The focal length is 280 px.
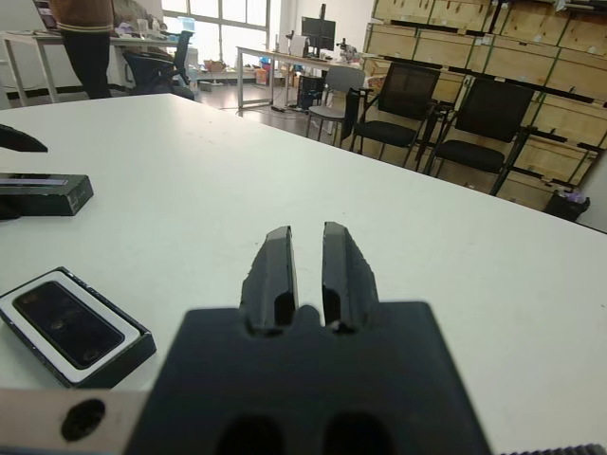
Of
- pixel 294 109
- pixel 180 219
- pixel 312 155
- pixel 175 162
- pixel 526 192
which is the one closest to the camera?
pixel 180 219

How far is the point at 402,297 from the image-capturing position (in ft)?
0.888

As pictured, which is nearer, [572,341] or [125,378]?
[125,378]

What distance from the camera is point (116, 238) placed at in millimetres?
285

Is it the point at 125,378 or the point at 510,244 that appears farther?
the point at 510,244

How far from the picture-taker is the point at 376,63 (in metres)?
2.709

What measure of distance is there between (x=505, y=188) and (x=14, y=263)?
279.2 cm

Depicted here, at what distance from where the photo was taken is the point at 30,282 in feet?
0.656

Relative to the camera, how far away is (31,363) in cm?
17.4

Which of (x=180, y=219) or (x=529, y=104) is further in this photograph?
(x=529, y=104)

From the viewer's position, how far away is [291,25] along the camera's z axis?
14.170 ft

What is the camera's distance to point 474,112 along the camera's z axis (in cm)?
208.4

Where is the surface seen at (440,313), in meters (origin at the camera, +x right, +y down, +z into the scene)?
(0.118, 0.065, 0.261)

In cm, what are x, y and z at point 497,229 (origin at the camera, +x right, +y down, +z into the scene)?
(27.1, -2.0, 41.4)

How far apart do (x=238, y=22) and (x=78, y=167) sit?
5.065 m

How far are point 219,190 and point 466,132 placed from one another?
94.16 inches

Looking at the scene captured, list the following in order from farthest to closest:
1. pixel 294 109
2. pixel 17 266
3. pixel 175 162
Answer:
1. pixel 294 109
2. pixel 175 162
3. pixel 17 266

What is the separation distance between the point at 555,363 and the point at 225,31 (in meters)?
5.341

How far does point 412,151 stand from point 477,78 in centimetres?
67.7

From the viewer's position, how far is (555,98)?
1.942m

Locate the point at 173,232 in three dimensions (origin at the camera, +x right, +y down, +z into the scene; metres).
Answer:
(-0.153, -0.011, 0.306)

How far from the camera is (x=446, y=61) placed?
2380 millimetres

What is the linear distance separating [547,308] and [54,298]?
1.420 ft
